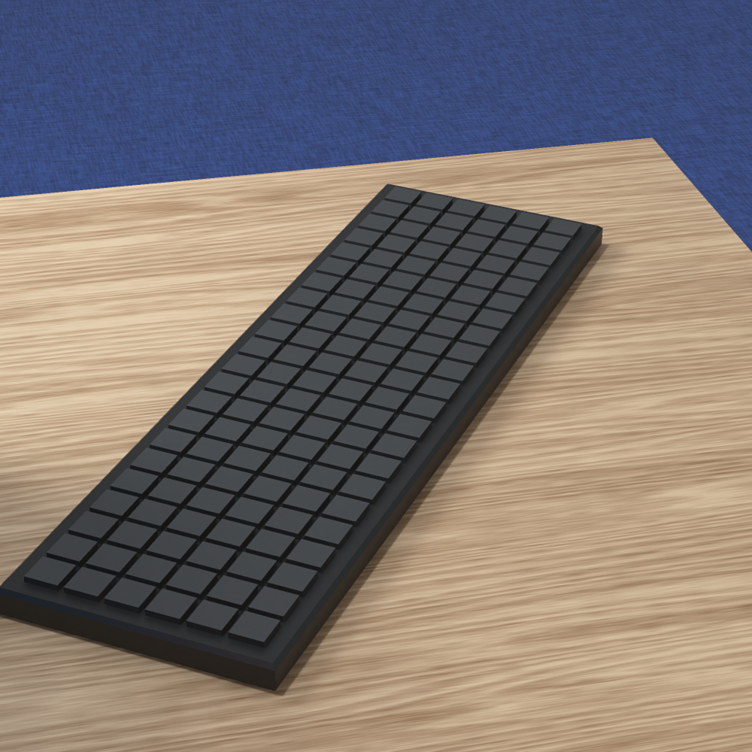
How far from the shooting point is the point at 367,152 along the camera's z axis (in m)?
3.07

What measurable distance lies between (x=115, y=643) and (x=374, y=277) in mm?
318

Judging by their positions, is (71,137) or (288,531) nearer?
(288,531)

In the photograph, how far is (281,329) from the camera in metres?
1.14

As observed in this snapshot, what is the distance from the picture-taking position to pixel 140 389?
1118mm

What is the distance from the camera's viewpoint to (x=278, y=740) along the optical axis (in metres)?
0.89

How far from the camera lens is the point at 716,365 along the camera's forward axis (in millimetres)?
1151

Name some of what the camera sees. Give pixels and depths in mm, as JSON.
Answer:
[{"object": "keyboard", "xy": [304, 439], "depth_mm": 1050}]

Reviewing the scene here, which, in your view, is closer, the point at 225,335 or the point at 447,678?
the point at 447,678

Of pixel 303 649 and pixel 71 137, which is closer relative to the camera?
pixel 303 649

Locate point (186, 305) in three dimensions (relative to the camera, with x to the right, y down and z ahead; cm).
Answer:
(-10.0, -3.7, 119.3)

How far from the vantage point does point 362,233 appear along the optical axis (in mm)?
1232

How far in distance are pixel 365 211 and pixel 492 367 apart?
181 millimetres

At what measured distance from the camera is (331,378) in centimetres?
109.8

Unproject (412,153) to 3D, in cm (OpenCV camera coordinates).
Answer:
(4.9, -30.2, 306.8)

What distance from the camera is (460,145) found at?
3093 mm

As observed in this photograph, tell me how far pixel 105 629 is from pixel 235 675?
0.06 meters

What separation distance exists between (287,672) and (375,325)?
0.27 meters
